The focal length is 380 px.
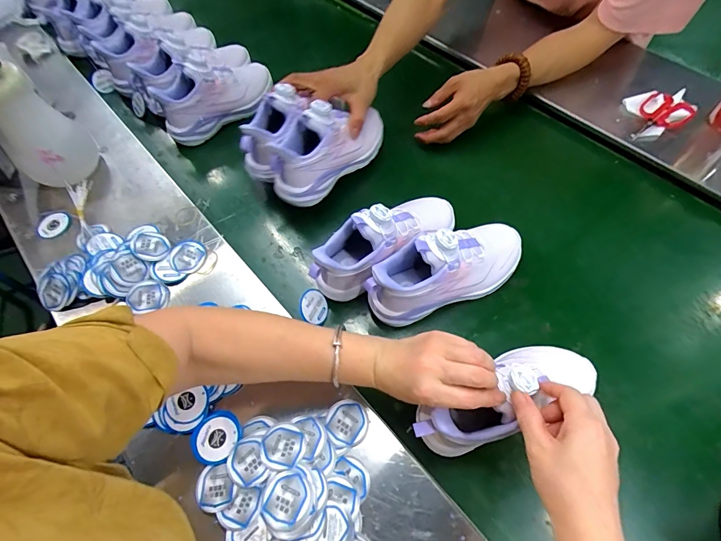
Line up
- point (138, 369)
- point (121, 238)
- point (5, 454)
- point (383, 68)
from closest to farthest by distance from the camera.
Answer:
1. point (5, 454)
2. point (138, 369)
3. point (121, 238)
4. point (383, 68)

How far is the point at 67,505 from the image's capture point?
23.5 centimetres

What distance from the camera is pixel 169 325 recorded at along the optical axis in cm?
35.2

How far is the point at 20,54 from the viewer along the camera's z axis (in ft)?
2.405

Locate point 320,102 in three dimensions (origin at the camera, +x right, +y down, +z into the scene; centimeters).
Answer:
(-5.3, -22.3, 51.0)

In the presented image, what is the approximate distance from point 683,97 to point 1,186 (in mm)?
1096

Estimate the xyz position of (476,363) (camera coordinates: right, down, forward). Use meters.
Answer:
(0.103, 0.082, 0.339)

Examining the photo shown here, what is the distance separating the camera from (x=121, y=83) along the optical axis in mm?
680

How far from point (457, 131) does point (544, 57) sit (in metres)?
0.185

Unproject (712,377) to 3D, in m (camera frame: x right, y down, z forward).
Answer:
(0.412, 0.126, 0.449)

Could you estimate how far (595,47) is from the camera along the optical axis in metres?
0.619

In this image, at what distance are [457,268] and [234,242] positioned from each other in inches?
12.85

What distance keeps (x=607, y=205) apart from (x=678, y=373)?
252 mm

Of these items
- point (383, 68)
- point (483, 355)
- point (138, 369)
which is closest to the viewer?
point (138, 369)

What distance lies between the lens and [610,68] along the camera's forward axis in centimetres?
71.4

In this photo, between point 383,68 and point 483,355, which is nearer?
point 483,355

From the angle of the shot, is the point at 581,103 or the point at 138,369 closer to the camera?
the point at 138,369

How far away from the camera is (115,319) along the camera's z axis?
311 mm

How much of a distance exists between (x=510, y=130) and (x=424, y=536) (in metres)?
0.613

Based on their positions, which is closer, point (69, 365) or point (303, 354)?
point (69, 365)

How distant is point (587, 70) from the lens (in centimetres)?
68.5

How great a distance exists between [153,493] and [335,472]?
0.170 metres

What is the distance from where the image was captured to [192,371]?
14.38 inches
